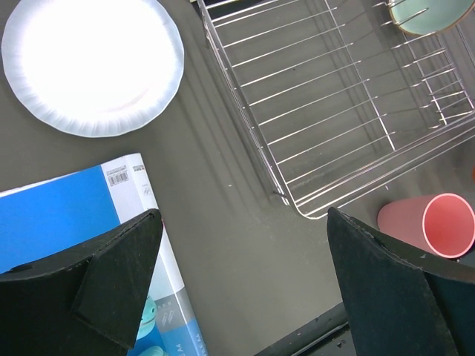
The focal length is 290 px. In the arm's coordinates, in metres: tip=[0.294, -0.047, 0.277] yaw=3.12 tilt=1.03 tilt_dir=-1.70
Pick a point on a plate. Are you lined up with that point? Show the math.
Plate: pixel (93, 67)
Spot straight below the gripper: (213, 219)
Offset right in the image: about -0.161 m
Offset up in the image: about 0.197 m
Image right, in the arm's axes = (cos(yaw), sin(yaw)) = (cos(3.12), sin(3.12)) = (-1.000, 0.022)
Image up, in the arm's axes = (-sin(yaw), cos(yaw)) = (-0.022, -1.000)
Move = offset right * image right + offset up * image up = -0.161 * (-1.000, 0.022) + 0.197 * (-0.022, -1.000) = (0.157, -0.201) m
New position = tip + move = (0.294, -0.047) + (0.157, -0.201) = (0.451, -0.248) m
Distance to move = sqrt(0.157^2 + (-0.201)^2) = 0.255 m
Lined up (within 0.02 m)? 0.255 >= 0.02, so no
